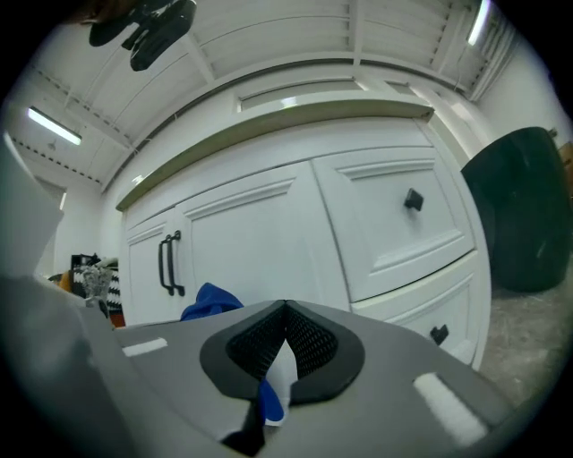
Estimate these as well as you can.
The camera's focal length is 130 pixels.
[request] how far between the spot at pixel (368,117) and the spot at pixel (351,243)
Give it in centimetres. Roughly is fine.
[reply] About 28cm
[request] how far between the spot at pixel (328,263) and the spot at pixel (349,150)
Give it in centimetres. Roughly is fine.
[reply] About 19cm
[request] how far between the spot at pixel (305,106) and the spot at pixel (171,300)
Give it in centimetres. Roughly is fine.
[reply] About 45cm
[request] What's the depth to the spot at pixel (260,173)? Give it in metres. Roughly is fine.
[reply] About 0.22m
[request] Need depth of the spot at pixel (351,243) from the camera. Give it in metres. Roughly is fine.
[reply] About 0.17m
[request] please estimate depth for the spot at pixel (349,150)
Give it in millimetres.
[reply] About 201mm
